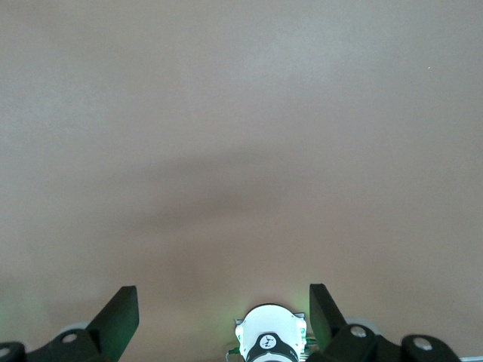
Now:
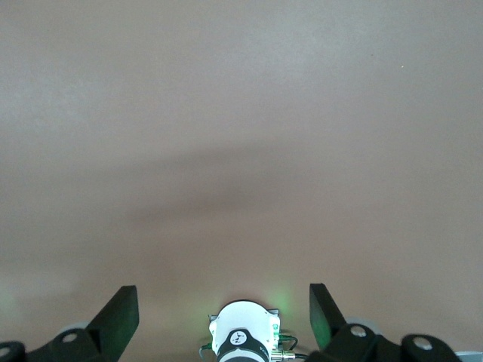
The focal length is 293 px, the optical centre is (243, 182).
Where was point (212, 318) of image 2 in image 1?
[238, 322]
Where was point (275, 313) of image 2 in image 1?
[301, 316]
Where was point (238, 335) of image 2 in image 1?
[268, 339]
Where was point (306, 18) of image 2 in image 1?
[331, 25]
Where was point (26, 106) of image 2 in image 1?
[57, 116]
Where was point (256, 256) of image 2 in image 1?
[281, 260]
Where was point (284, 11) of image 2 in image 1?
[309, 19]
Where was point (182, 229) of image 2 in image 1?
[208, 234]
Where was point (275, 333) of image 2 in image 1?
[303, 337]
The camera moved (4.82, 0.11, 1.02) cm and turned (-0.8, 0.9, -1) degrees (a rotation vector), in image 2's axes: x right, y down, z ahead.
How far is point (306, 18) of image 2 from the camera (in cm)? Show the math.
Match in image 1: (331, 25)
Lens distortion: small
With the camera's turn undone = (331, 25) rotated by (0.8, -0.9, 1) degrees = (329, 22)
Shift in x = 329 − 306 = 23 px
Pixels from centre = 329 − 243 = 86 px
Depth = (focal length × move right − pixels from centre × move ahead) ÷ shift = (293 × 4.82 − 86 × 1.02) ÷ 23 = (1412.26 − 87.72) ÷ 23 = 1324.54 ÷ 23 = 57.6 cm
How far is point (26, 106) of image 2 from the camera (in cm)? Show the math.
Match in image 1: (57, 116)
Lens distortion: small
With the camera's turn undone = (57, 116) rotated by (0.8, -0.9, 1) degrees = (51, 108)
Shift in x = 51 − 26 = 25 px
Pixels from centre = 51 − 243 = -192 px
Depth = (focal length × move right − pixels from centre × move ahead) ÷ shift = (293 × 4.82 − (-192) × 1.02) ÷ 25 = (1412.26 − (-195.84)) ÷ 25 = 1608.1 ÷ 25 = 64.3 cm
